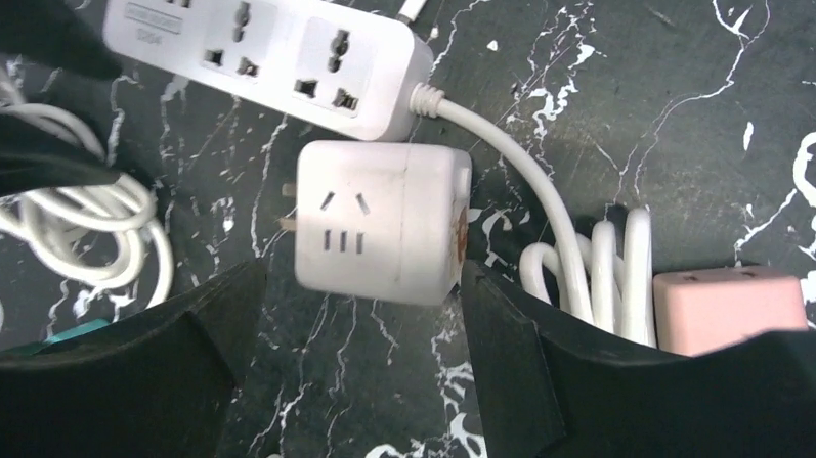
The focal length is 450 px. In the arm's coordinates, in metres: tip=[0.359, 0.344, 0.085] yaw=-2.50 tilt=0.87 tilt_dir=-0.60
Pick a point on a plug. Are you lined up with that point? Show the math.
Plug: at (383, 191)
Spot straight below the gripper: (371, 264)
Gap right in the picture ~ 0.004 m
Gap up in the picture ~ 0.026 m
Picture right, in the arm's axes = (cos(yaw), sin(yaw)) = (cos(-2.50), sin(-2.50)) = (-0.801, -0.598)
Picture up, in the arm's axes = (-sin(yaw), cos(yaw)) = (0.598, -0.801)
Move = gap right * picture right + gap up * picture up = 0.004 * (-0.801, -0.598) + 0.026 * (0.598, -0.801) = (0.012, -0.023) m
New position = tip + move = (0.359, 0.344) + (0.012, -0.023) = (0.371, 0.321) m
Distance to move = sqrt(0.012**2 + (-0.023)**2) = 0.026 m
Lined up (within 0.02 m)? 0.026 >= 0.02, so no
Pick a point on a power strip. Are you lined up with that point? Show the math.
Power strip: at (307, 56)
Spot straight below the gripper: (371, 264)
Gap right in the picture ~ -0.036 m
Gap up in the picture ~ 0.082 m
Picture right, in the arm's axes = (cos(yaw), sin(yaw)) = (cos(-2.50), sin(-2.50)) = (-0.801, -0.598)
Picture up, in the arm's axes = (-sin(yaw), cos(yaw)) = (0.598, -0.801)
Move = gap right * picture right + gap up * picture up = -0.036 * (-0.801, -0.598) + 0.082 * (0.598, -0.801) = (0.078, -0.044) m
New position = tip + move = (0.359, 0.344) + (0.078, -0.044) = (0.437, 0.300) m
Distance to move = sqrt(0.078**2 + (-0.044)**2) = 0.090 m
Lined up (within 0.02 m)? 0.090 >= 0.02, so no
